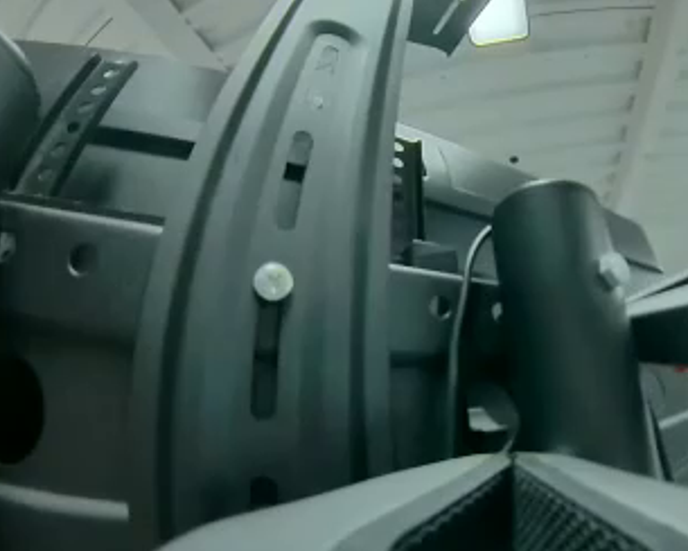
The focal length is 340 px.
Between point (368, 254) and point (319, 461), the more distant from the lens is point (368, 254).
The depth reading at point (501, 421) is 115 mm.
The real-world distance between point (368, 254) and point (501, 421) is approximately 81 mm.
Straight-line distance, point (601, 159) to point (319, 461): 2330 mm.
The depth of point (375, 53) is 165 mm.
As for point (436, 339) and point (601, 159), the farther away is point (601, 159).
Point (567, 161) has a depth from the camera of 1750 mm.
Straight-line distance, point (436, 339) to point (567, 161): 2212 mm.
